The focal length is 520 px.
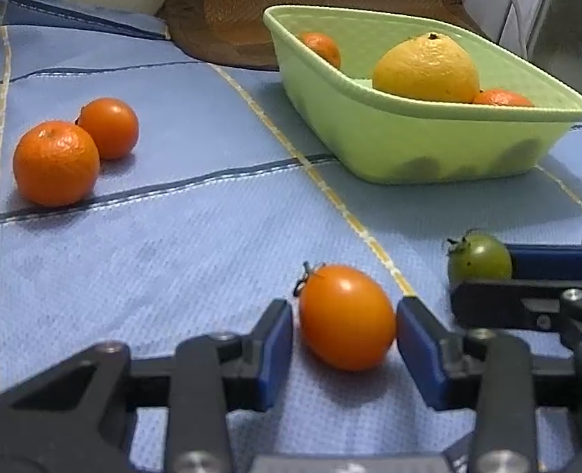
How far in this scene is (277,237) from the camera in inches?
8.61

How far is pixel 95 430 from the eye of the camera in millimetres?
72

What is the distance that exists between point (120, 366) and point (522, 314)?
134 millimetres

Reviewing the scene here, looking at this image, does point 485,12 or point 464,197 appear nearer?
point 464,197

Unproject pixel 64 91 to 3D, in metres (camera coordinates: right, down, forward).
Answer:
(-0.150, -0.090, 0.304)

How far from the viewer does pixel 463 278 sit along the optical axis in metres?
0.189

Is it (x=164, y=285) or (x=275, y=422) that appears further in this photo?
(x=164, y=285)

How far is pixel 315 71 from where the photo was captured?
25.5cm

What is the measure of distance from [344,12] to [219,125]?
5.62 inches

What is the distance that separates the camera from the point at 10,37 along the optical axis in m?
0.334

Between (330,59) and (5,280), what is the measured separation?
0.242 meters

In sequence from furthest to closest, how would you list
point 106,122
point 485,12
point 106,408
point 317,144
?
1. point 485,12
2. point 317,144
3. point 106,122
4. point 106,408

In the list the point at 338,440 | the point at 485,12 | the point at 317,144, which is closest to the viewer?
the point at 338,440

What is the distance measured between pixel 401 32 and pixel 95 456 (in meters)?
0.385

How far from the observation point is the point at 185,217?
0.717 ft

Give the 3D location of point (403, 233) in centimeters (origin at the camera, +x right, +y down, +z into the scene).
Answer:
(5.1, -0.1, 23.3)

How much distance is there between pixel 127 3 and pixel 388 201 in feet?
1.118

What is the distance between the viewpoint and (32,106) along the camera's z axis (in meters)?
0.279

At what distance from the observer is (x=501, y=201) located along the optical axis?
0.272 metres

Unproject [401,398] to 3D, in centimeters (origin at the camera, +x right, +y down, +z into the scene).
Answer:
(3.5, 5.4, 16.2)

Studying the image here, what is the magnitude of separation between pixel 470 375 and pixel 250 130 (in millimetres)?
221

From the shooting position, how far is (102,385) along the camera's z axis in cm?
8.7

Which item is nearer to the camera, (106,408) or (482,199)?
(106,408)
